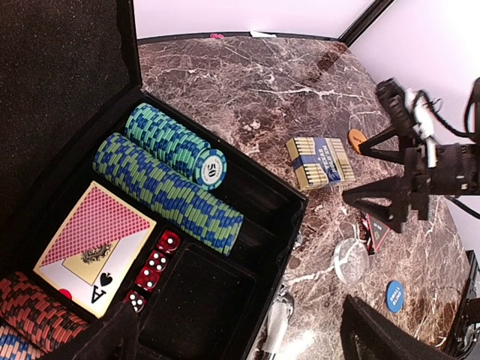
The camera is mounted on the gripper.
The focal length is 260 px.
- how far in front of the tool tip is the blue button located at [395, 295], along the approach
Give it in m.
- I'd say 0.148 metres.
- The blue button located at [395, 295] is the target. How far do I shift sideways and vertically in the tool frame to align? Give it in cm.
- Shift 23.7 centimetres right and 19.2 centimetres down.
